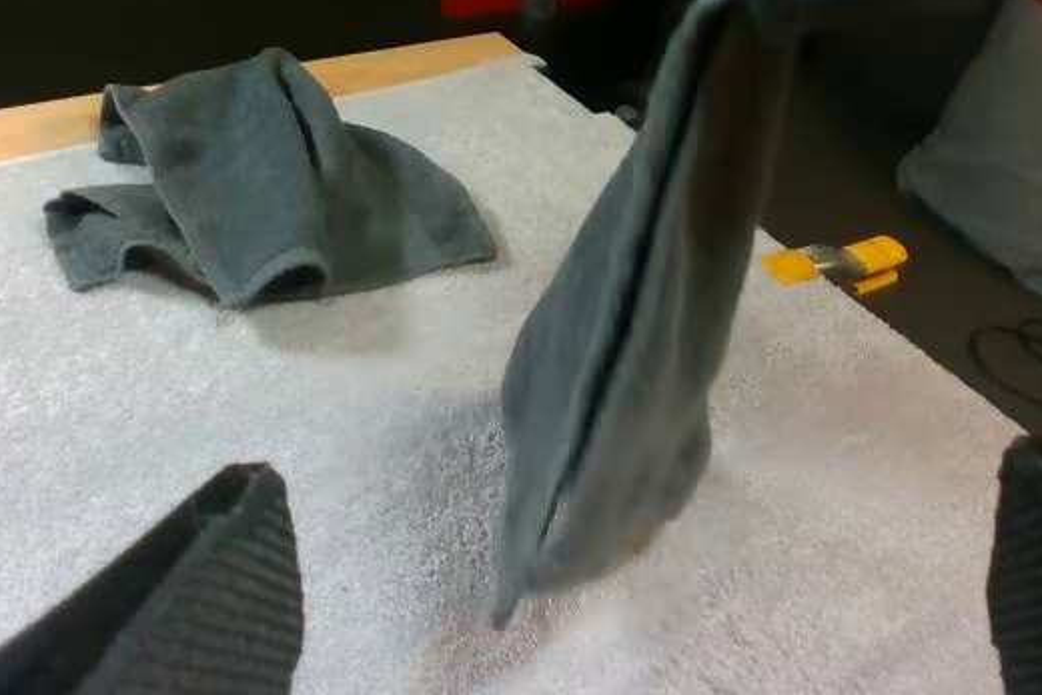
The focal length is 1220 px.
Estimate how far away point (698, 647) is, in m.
0.542
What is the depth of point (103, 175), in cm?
69.3
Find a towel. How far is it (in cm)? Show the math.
Location: (277, 203)
Edge pixels: (47, 232), (412, 148)
Apparent size = √((412 - 47)² + (232 - 148)²) = 375 px
Physical size ≈ 21.8 cm
Depth = focal length · physical size / apparent size = 1220 · 21.8 / 375 = 70.9 cm
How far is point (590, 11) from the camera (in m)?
1.743
